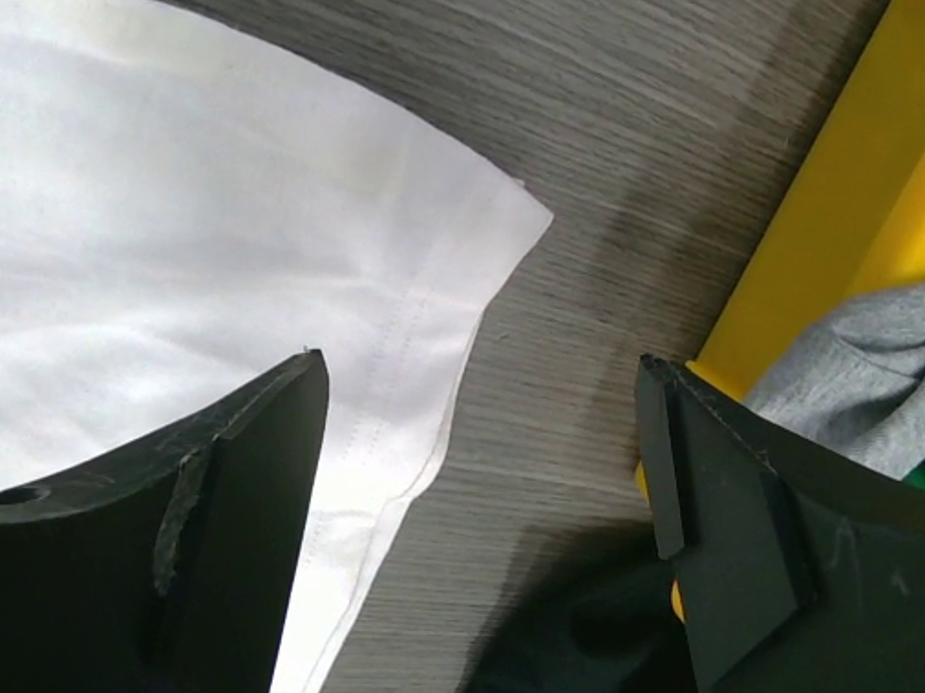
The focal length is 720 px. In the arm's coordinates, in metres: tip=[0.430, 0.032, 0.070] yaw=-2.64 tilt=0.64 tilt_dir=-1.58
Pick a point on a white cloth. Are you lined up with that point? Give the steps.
White cloth: at (158, 205)
Going straight down, the gripper lands at: (422, 302)
Error right in the picture ≈ -0.062 m
Error up in the picture ≈ 0.031 m
Picture right, in the arm's axes = (cos(yaw), sin(yaw)) = (cos(-2.64), sin(-2.64)) = (-0.877, -0.481)
Picture up, in the arm's axes = (-sin(yaw), cos(yaw)) = (0.481, -0.877)
Move = error right · picture right + error up · picture up = -0.062 · (-0.877, -0.481) + 0.031 · (0.481, -0.877) = (0.069, 0.003) m
Target = tip + move = (0.430, 0.032) + (0.069, 0.003) = (0.499, 0.035) m
Distance to move = √(0.069² + 0.003²) = 0.069 m
Lined up (within 0.02 m)? 0.069 ≥ 0.02, so no
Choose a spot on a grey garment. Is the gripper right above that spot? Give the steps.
Grey garment: at (889, 375)
Going straight down, the gripper lands at: (422, 302)
Error right in the picture ≈ 0.086 m
Error up in the picture ≈ -0.001 m
Picture right, in the arm's axes = (cos(yaw), sin(yaw)) = (cos(-2.64), sin(-2.64)) = (-0.877, -0.481)
Picture up, in the arm's axes = (-sin(yaw), cos(yaw)) = (0.481, -0.877)
Move = error right · picture right + error up · picture up = 0.086 · (-0.877, -0.481) + (-0.001) · (0.481, -0.877) = (-0.076, -0.040) m
Target = tip + move = (0.430, 0.032) + (-0.076, -0.040) = (0.354, -0.008) m
Distance to move = √((-0.076)² + (-0.040)²) = 0.086 m
Lined up (within 0.02 m)? 0.086 ≥ 0.02, so no
